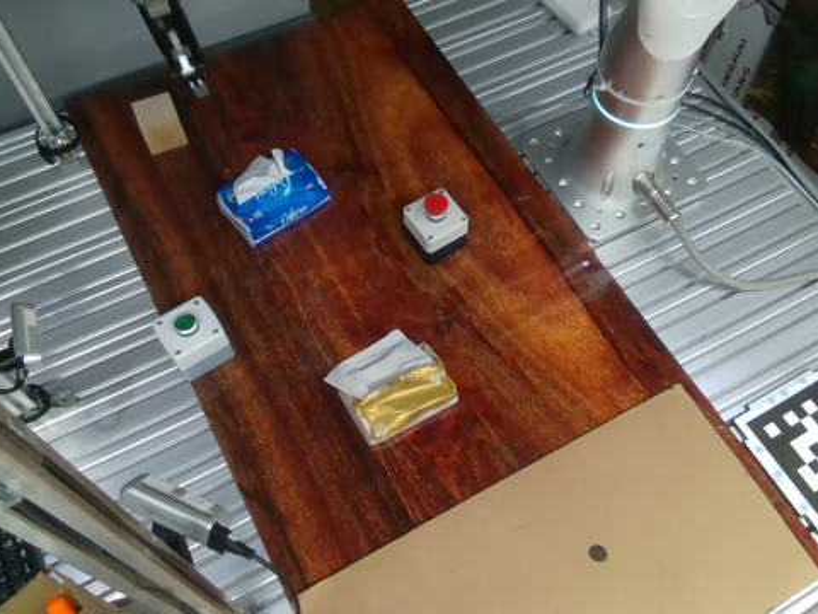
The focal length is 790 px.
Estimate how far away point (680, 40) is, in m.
0.943
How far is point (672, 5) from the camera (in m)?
0.892
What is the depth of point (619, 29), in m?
0.990
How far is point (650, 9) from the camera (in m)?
0.900
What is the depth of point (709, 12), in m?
0.909
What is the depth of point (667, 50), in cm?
95.8
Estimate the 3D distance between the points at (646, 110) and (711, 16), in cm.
16.1
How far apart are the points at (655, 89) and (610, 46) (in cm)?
8.0
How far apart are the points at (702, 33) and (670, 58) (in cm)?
4.8
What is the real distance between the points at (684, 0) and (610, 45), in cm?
14.0
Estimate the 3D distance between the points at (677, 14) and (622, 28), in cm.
8.8
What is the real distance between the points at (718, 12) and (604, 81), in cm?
18.0
